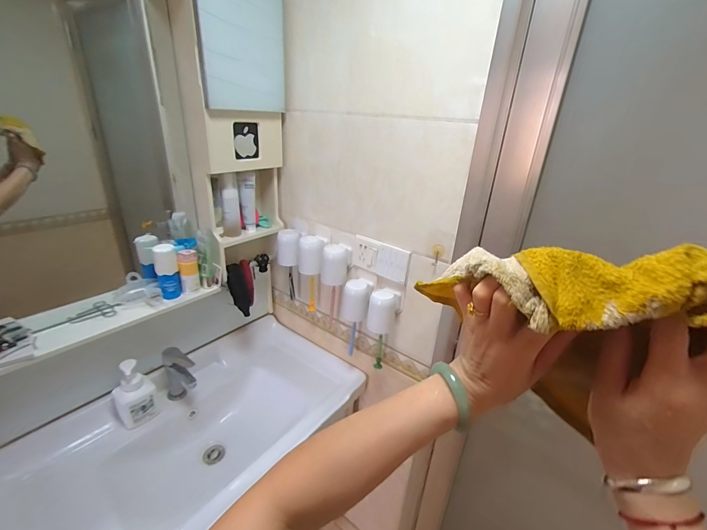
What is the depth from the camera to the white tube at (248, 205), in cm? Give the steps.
Opposite edges: (247, 172), (248, 231)
Physical span parallel to the image plane ≈ 17.5 cm
Span in pixels = √((248 - 247)² + (231 - 172)²) = 59 px
Focal length ≈ 330 px
Distance from the camera = focal length × physical span / span in pixels = 330 × 17.5 / 59 = 97.9 cm
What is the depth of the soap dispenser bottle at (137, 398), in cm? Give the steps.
Opposite edges: (133, 359), (133, 428)
Physical span parallel to the image plane ≈ 17.8 cm
Span in pixels = 428 - 359 = 69 px
Distance from the camera = focal length × physical span / span in pixels = 330 × 17.8 / 69 = 85.1 cm
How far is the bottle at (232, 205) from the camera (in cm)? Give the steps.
Opposite edges: (228, 173), (232, 237)
Physical span parallel to the image plane ≈ 17.9 cm
Span in pixels = √((232 - 228)² + (237 - 173)²) = 64 px
Distance from the camera = focal length × physical span / span in pixels = 330 × 17.9 / 64 = 92.3 cm
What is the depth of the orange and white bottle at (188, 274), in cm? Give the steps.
Opposite edges: (186, 249), (191, 292)
Physical span parallel to the image plane ≈ 11.7 cm
Span in pixels = √((191 - 186)² + (292 - 249)²) = 43 px
Distance from the camera = focal length × physical span / span in pixels = 330 × 11.7 / 43 = 89.8 cm
